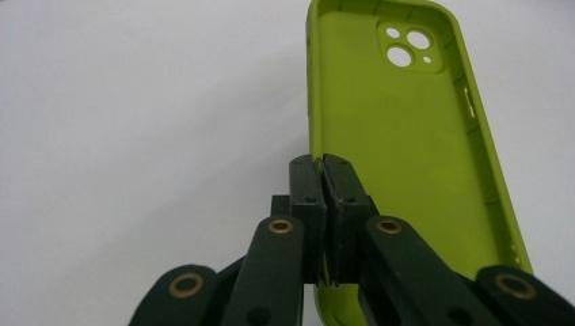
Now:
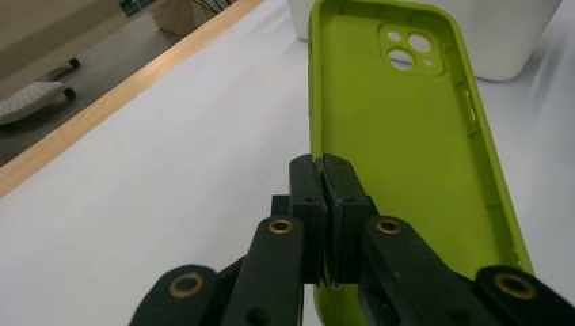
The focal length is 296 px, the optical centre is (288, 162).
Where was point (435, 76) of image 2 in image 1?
moved
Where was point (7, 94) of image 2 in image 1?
out of view
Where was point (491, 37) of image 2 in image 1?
out of view
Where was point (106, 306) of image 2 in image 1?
[234, 81]
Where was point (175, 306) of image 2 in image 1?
on the gripper
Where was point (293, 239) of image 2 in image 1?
on the gripper
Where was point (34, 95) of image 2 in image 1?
out of view
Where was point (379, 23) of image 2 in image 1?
moved
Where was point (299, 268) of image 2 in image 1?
on the gripper
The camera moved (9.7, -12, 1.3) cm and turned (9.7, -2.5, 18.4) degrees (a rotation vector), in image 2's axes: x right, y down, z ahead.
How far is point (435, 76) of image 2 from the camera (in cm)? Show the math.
In image 1: it moved, so can't triangulate
Estimated depth ≈ 13.3 cm
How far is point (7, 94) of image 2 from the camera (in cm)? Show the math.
In image 1: out of view, so can't triangulate
Estimated depth ≈ 109.9 cm
